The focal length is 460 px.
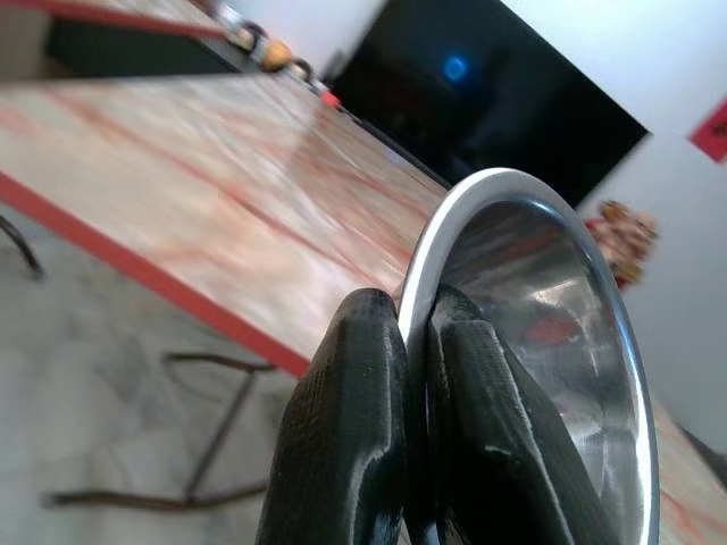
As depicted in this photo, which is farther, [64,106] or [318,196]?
[318,196]

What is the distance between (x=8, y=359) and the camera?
939 mm

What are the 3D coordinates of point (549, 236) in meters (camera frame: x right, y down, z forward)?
(0.060, -0.012, 0.152)

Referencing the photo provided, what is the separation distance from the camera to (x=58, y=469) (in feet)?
2.765

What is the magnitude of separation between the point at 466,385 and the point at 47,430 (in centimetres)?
106.8

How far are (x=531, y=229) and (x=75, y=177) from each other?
26.3 centimetres

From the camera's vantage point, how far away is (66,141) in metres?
0.299

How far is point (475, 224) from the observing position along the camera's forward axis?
0.413ft

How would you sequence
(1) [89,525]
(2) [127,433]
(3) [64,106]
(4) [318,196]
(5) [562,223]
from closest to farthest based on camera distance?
(5) [562,223]
(3) [64,106]
(4) [318,196]
(1) [89,525]
(2) [127,433]

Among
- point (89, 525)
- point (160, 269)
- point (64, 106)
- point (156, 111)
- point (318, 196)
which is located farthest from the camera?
point (89, 525)

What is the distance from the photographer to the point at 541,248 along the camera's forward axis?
6.06 inches

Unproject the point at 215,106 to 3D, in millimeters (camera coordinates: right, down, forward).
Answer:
(-179, -195, 541)

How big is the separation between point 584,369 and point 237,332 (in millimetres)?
189

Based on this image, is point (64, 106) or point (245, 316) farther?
point (64, 106)

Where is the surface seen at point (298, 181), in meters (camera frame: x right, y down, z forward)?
(-0.076, -0.100, 0.510)

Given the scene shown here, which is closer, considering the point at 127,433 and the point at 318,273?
the point at 318,273

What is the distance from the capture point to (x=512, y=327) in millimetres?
163

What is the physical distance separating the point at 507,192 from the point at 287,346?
0.180 meters

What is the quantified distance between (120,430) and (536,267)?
105.8cm

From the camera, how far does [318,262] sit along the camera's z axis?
0.379 metres

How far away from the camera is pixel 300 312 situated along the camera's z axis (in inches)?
12.02

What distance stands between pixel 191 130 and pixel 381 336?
1.416 feet

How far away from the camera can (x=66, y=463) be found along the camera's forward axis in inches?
33.72
